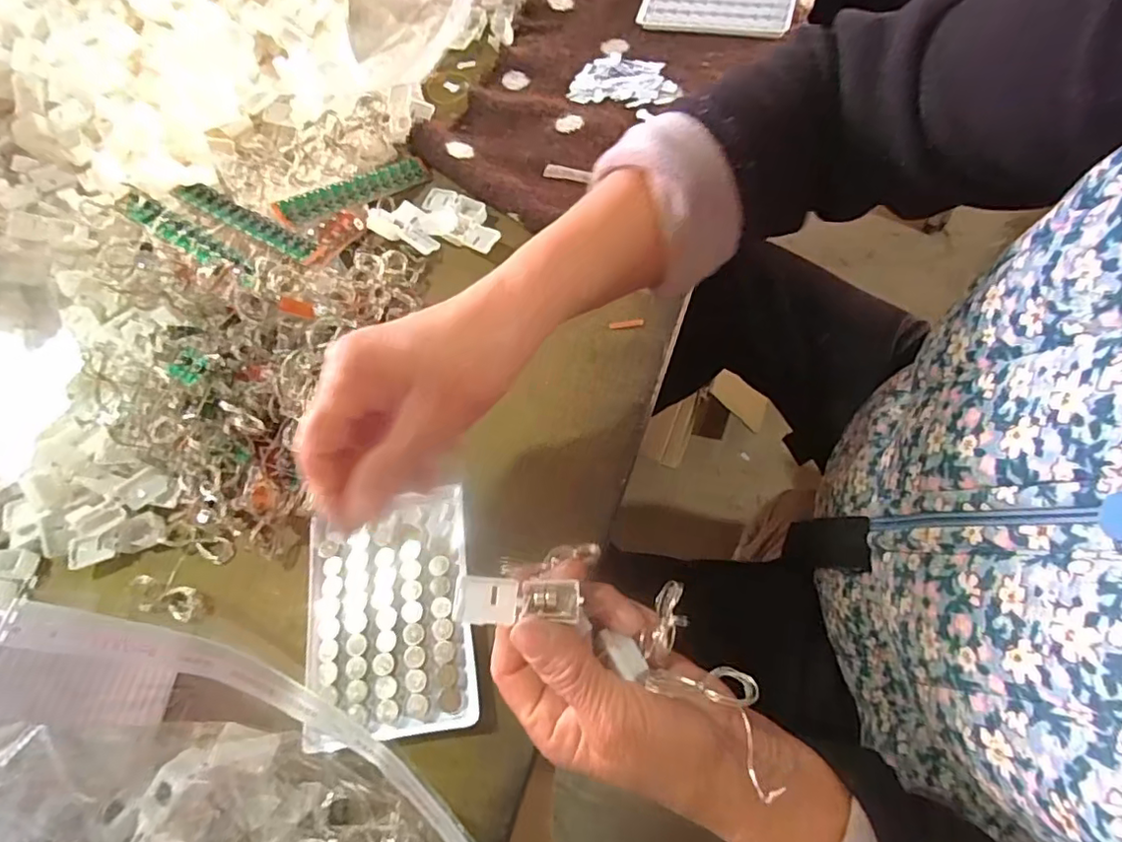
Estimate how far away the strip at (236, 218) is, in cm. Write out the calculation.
Edge pixels: (178, 187), (311, 255)
Actual span ≈ 10.2 cm
Span in the image = √((311 − 178)² + (255 − 187)²) = 149 px
Focal length ≈ 580 px
Depth = focal length × actual span / span in the image = 580 × 10.2 / 149 = 39.7 cm
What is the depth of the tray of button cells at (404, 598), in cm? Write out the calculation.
Edge pixels: (400, 496), (399, 738)
Actual span ≈ 13.4 cm
Span in the image = √((400 − 399)² + (738 − 496)²) = 242 px
Depth = focal length × actual span / span in the image = 580 × 13.4 / 242 = 32.1 cm
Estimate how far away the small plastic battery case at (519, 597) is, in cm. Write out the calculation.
Edge pixels: (457, 600), (582, 604)
Actual span ≈ 5.5 cm
Span in the image = √((582 − 457)² + (604 − 600)²) = 125 px
Depth = focal length × actual span / span in the image = 580 × 5.5 / 125 = 25.5 cm
